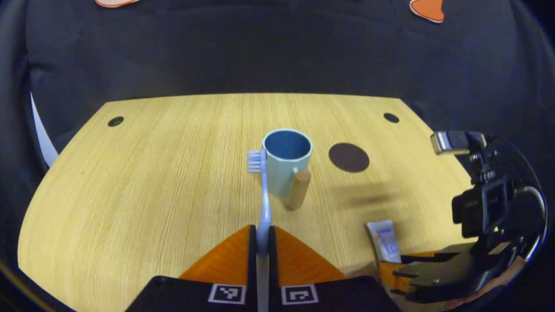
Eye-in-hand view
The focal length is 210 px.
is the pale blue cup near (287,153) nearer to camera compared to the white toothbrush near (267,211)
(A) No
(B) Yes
(A)
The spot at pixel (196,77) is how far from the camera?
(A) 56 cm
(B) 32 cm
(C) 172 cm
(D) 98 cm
(A)
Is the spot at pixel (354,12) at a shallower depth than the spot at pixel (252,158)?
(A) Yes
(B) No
(B)
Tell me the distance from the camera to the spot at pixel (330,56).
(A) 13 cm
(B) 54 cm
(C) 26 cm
(B)
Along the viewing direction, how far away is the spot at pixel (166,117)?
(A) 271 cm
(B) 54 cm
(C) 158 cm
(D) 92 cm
(B)
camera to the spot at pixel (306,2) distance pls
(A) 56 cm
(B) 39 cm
(B)
